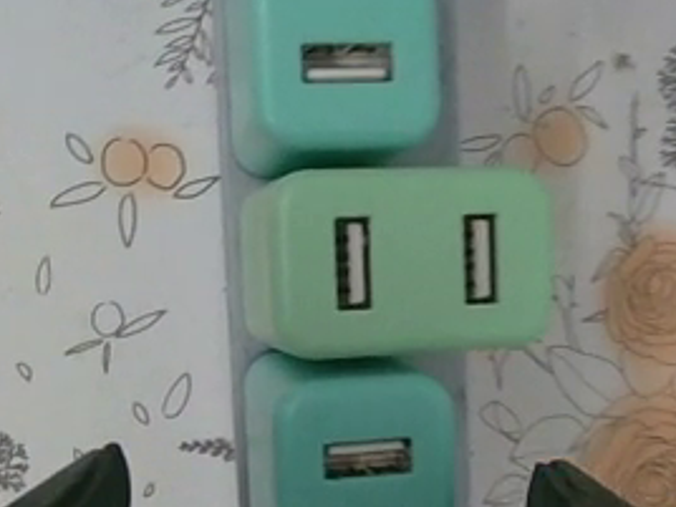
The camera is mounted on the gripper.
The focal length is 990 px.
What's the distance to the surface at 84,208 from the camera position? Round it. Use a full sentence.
The surface at 84,208 has a depth from the camera of 20 centimeters.
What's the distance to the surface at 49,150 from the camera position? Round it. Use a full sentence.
The surface at 49,150 has a depth from the camera of 20 centimeters.
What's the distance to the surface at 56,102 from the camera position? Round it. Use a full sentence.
The surface at 56,102 has a depth from the camera of 20 centimeters.
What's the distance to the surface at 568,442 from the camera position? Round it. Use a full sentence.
The surface at 568,442 has a depth from the camera of 22 centimeters.
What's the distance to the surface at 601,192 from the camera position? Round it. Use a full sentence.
The surface at 601,192 has a depth from the camera of 22 centimeters.
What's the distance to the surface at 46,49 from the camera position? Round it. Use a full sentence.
The surface at 46,49 has a depth from the camera of 20 centimeters.
